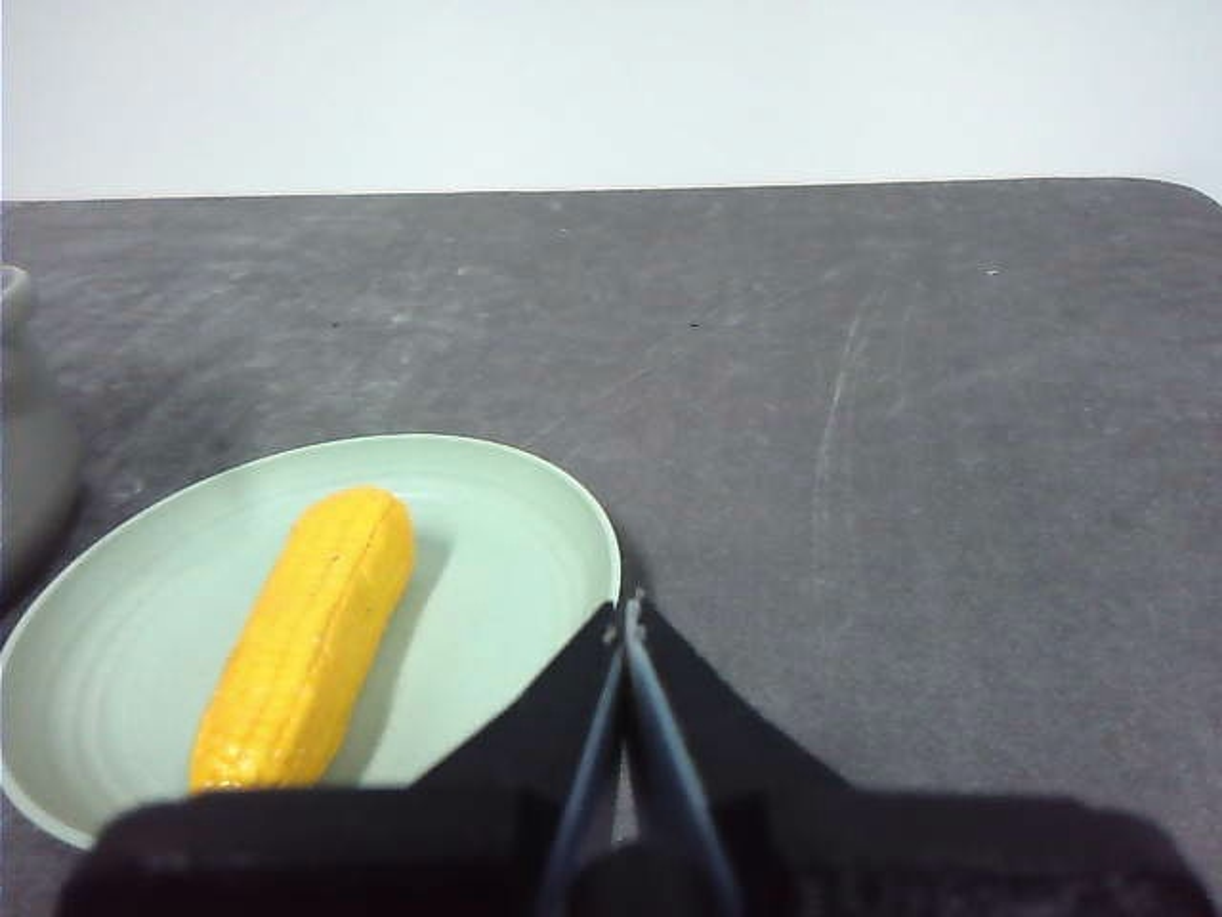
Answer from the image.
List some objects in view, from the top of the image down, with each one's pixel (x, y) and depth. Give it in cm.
- gray pot: [39, 442]; 32.1 cm
- light green plate: [109, 677]; 29.2 cm
- yellow corn cob: [283, 700]; 23.8 cm

